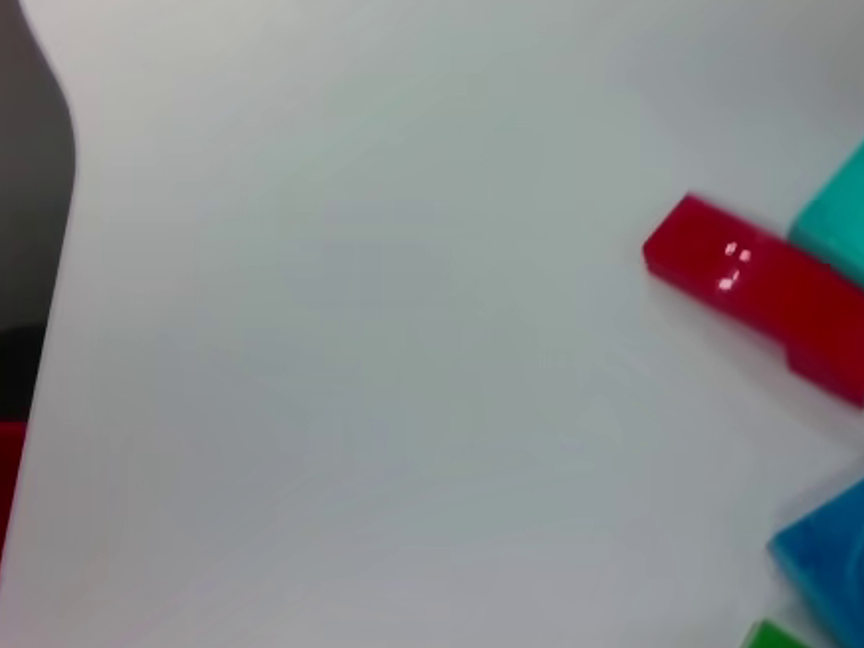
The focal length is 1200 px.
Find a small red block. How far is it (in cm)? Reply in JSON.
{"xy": [843, 339], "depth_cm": 21.5}
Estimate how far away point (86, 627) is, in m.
0.217
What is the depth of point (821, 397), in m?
0.222
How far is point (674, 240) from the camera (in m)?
0.226
